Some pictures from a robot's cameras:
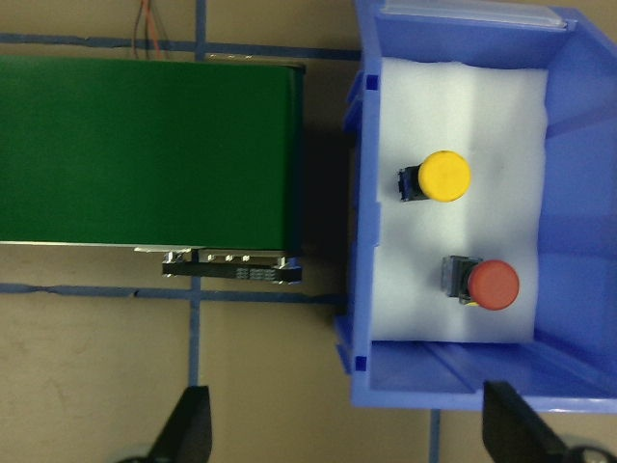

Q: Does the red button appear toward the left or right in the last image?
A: right
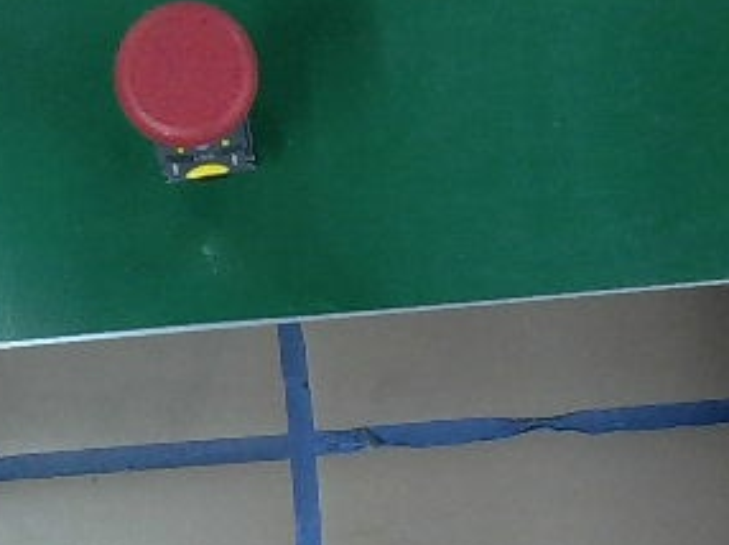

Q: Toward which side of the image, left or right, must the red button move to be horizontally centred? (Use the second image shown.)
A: right
